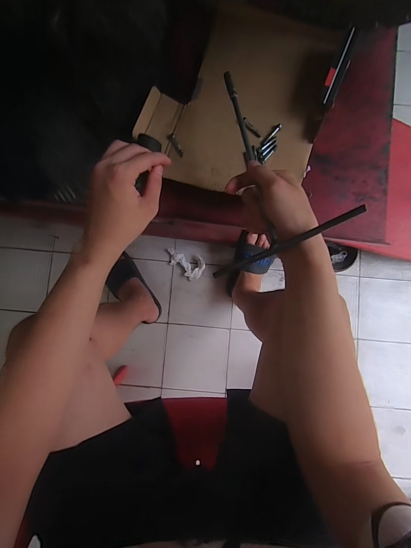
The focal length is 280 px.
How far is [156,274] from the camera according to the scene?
0.891 meters

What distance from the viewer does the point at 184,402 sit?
513 mm

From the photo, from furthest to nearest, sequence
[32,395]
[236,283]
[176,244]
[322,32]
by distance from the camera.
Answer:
[176,244], [236,283], [322,32], [32,395]

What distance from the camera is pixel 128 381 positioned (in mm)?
841

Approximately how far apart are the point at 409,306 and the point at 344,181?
63.3cm

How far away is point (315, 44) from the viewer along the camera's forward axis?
1.378 ft

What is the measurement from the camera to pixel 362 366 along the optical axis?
88.2 cm

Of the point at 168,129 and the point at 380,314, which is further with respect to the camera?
the point at 380,314

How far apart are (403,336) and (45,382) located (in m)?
0.967

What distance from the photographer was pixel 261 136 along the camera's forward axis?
17.75 inches

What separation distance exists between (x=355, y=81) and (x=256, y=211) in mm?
317

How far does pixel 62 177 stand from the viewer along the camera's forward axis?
44.8 centimetres

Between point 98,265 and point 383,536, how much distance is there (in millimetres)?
348

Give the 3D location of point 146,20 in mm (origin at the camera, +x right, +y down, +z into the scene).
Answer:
(-98, -424, 474)

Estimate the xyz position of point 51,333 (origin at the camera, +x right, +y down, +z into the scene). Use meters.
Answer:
(-0.161, 0.062, 0.295)

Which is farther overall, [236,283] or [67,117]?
[236,283]

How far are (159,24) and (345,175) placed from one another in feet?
1.304

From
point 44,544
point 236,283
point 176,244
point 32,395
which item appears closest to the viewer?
point 32,395

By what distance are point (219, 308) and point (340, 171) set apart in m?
0.541

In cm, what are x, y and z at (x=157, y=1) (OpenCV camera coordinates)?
(-8.1, -46.2, 48.0)

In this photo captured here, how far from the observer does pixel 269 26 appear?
426mm

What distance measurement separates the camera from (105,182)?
0.304 meters

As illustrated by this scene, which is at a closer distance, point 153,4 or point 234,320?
point 153,4
